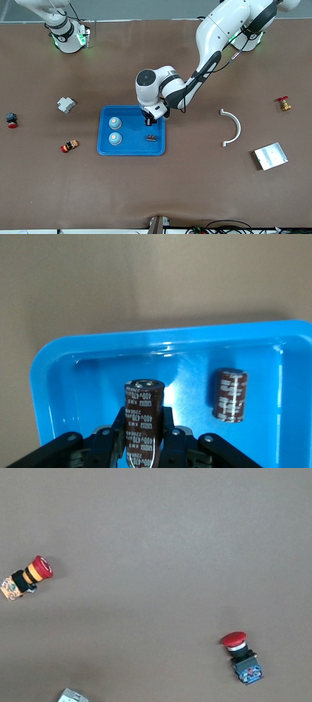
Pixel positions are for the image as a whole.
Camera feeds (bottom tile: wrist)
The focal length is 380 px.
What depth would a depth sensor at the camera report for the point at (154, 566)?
~23.6in

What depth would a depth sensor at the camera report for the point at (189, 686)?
~24.2in

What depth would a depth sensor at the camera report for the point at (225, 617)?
~24.1in

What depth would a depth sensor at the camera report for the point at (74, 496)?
~23.0in

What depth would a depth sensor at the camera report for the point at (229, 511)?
~23.8in

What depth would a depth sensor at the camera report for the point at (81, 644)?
~23.5in

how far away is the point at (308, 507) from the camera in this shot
~24.2in

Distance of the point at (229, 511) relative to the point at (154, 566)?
~5.5in

